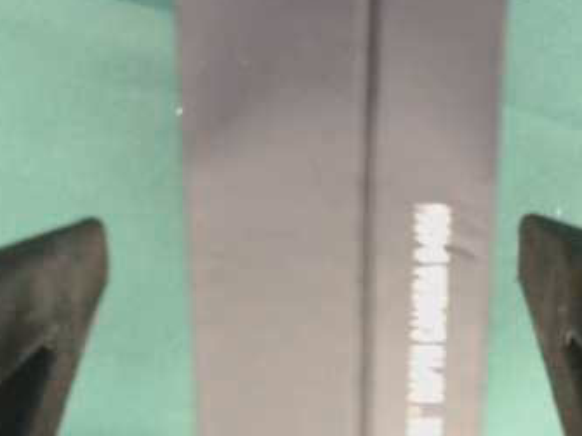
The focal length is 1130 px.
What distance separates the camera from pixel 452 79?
0.178 m

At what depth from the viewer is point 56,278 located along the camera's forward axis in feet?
0.453

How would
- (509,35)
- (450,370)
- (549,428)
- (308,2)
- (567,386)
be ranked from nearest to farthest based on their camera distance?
(567,386)
(308,2)
(450,370)
(509,35)
(549,428)

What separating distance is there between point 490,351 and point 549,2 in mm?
94

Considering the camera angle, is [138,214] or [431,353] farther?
[138,214]

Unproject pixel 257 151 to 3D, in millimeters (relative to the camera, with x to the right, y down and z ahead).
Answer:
(-5, -11, 188)

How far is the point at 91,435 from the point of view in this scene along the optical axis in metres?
0.322

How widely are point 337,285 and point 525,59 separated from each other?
9.9 centimetres

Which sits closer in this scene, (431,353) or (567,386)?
(567,386)

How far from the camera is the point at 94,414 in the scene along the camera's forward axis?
0.319 metres

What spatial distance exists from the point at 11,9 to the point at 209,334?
0.380 ft

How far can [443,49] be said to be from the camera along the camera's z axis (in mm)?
177

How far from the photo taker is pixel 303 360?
7.94 inches

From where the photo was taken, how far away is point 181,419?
316mm

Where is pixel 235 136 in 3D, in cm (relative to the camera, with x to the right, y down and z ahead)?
(-0.9, -1.4, 18.7)

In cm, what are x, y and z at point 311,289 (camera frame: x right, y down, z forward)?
(0.4, 1.2, 19.6)

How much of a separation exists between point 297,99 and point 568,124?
0.110 meters

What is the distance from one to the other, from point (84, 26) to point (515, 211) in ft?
0.380

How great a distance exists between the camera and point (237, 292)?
19.9 centimetres

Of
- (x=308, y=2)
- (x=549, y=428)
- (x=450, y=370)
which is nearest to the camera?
(x=308, y=2)

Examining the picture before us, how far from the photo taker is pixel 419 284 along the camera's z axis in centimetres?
19.3

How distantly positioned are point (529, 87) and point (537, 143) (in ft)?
0.047

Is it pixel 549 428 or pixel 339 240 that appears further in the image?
pixel 549 428
